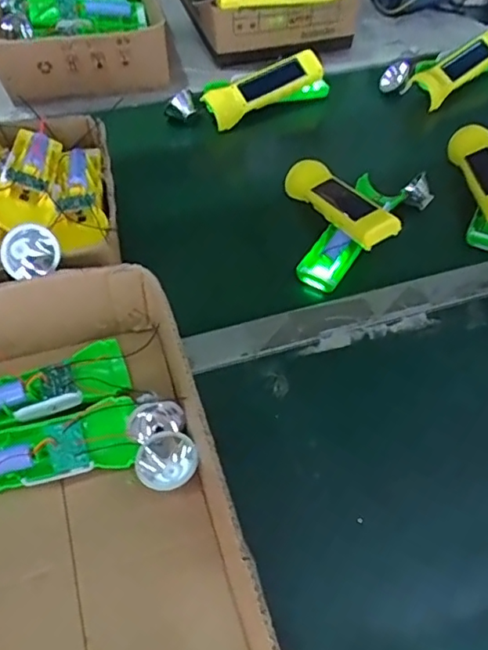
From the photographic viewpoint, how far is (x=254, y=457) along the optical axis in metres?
0.455

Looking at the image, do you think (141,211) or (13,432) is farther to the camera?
(141,211)

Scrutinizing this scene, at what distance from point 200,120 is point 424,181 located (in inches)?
11.89

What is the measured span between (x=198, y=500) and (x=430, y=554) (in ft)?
0.595

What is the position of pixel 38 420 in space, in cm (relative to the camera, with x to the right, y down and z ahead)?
(-15.4, 7.3, 42.6)

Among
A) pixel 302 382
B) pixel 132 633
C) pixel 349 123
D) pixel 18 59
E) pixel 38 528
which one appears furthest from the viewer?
pixel 349 123

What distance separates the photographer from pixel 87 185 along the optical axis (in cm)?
53.3

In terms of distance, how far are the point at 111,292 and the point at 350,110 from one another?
50.6 centimetres

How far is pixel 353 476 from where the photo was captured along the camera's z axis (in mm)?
440

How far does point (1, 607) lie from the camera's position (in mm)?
372

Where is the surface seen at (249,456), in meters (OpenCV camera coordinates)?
(0.005, 0.109, 0.456)

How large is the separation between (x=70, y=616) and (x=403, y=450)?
27.1 cm

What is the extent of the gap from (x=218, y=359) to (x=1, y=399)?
17.5 centimetres

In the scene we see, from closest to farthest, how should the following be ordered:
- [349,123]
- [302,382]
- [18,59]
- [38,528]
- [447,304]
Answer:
[38,528] < [302,382] < [447,304] < [18,59] < [349,123]

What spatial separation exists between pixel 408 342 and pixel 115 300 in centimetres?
26.2

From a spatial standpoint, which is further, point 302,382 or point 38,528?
point 302,382

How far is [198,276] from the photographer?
73.2cm

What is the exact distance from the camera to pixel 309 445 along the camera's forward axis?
17.73 inches

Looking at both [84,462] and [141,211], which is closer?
[84,462]

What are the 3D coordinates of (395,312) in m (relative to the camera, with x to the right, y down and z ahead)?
(0.142, -0.011, 0.523)

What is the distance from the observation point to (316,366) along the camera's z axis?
0.486 meters

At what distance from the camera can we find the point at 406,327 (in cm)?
51.8

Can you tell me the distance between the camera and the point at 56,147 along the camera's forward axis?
1.961 ft
